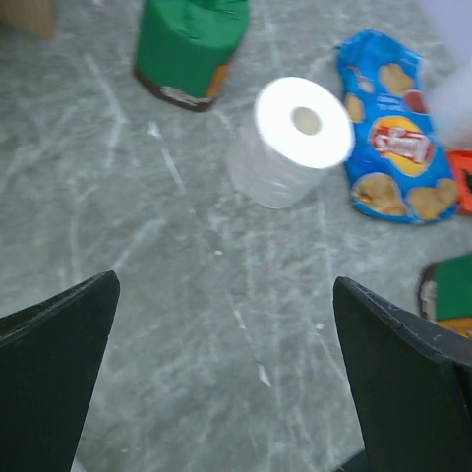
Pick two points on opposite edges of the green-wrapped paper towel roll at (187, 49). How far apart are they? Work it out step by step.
Actual span ~ 10.4 cm
Endpoints: (138, 41), (231, 57)
Span in pixels = sqrt((231 - 138)**2 + (57 - 41)**2) = 94 px
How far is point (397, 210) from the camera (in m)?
0.511
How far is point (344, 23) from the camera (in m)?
0.639
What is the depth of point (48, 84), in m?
0.426
